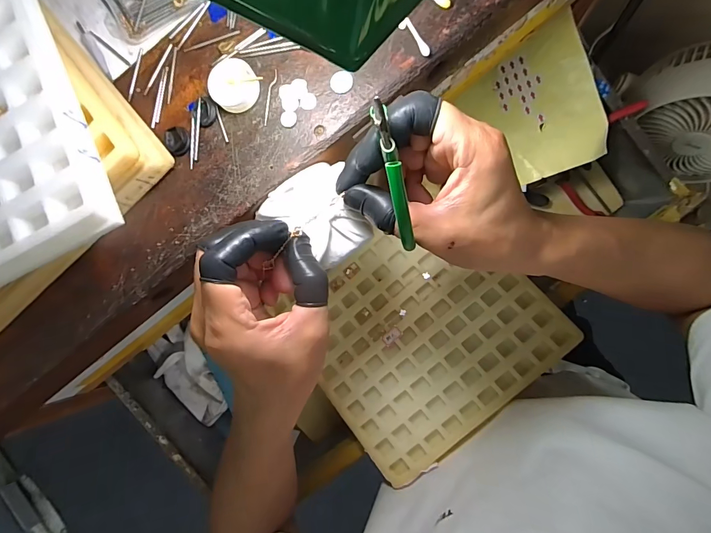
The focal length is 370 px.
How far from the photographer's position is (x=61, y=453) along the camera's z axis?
1.373 m

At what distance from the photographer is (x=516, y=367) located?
0.396m

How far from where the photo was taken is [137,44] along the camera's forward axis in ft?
0.898

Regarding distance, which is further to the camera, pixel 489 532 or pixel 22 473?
pixel 22 473

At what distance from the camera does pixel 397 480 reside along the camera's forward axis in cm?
39.8

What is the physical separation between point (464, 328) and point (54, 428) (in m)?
1.646

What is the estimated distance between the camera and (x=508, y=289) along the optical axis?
41.0 centimetres

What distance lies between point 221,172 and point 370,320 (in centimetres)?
24.5

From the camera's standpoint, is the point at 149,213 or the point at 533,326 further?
the point at 533,326

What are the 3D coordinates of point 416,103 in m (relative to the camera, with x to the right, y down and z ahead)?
(0.033, -0.087, 0.198)

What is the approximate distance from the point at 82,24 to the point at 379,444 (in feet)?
1.534

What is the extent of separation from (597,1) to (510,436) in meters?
0.476

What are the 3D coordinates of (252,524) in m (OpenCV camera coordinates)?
(-0.091, 0.228, 0.327)

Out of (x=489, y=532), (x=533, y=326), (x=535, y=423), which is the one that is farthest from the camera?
(x=533, y=326)

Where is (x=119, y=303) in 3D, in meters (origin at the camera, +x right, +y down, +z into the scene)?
(-0.169, 0.026, 0.265)

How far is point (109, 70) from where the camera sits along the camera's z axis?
0.899 ft

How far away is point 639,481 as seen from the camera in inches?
9.09

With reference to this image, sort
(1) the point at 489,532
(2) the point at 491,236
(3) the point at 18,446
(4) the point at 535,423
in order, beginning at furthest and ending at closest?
(3) the point at 18,446 → (4) the point at 535,423 → (1) the point at 489,532 → (2) the point at 491,236

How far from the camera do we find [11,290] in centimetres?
25.6

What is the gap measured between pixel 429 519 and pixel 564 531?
138 mm

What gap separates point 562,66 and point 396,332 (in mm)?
344

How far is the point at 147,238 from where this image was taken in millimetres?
266

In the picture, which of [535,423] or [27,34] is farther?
[535,423]
